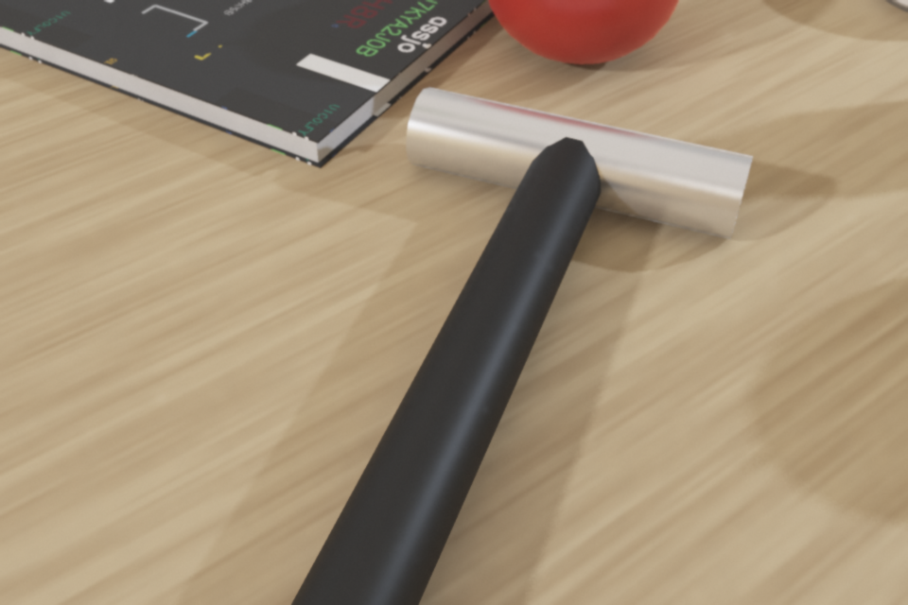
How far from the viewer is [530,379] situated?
28.0 cm

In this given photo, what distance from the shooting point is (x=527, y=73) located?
39.6cm

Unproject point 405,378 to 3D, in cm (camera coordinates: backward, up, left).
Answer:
(-28.0, -2.1, 1.4)

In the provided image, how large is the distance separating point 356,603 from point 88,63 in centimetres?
26.7

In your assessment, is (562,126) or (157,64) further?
(157,64)

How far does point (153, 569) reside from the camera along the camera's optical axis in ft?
0.776

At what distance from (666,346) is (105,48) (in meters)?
0.244

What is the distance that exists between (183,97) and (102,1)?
8.0cm

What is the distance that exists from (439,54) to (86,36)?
138mm

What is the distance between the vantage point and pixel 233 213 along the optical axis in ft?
1.089

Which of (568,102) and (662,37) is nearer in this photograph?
(568,102)

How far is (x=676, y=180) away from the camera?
12.24 inches

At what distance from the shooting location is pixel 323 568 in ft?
0.691

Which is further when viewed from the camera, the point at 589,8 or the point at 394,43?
the point at 394,43

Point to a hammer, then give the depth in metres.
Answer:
(498, 315), 0.263 metres

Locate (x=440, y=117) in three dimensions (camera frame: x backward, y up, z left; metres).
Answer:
(-0.331, 0.061, 0.005)

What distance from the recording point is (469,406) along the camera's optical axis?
0.242 metres

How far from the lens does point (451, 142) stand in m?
0.330
